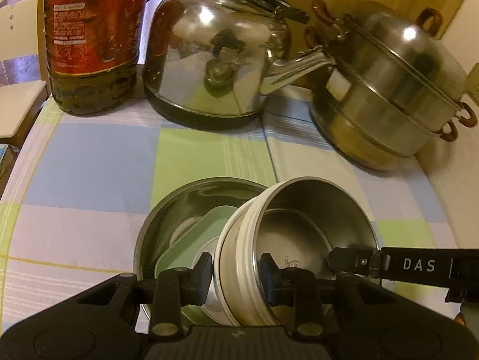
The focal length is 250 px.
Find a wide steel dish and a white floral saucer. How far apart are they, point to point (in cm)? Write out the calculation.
Wide steel dish: at (190, 200), depth ≈ 27.2 cm
White floral saucer: at (180, 232), depth ≈ 26.2 cm
Gap across the image ≈ 3.5 cm
Depth gap = 27.2 − 26.2 = 1.0 cm
Straight-line distance = √(gap across the image² + depth gap²) = √(3.5² + 1.0²) = 3.6 cm
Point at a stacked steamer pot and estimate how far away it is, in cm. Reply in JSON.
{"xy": [390, 100], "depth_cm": 32.0}
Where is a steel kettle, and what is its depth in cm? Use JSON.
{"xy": [217, 57], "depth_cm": 29.8}
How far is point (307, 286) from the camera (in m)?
0.087
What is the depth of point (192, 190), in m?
0.275
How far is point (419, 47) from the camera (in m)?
0.247
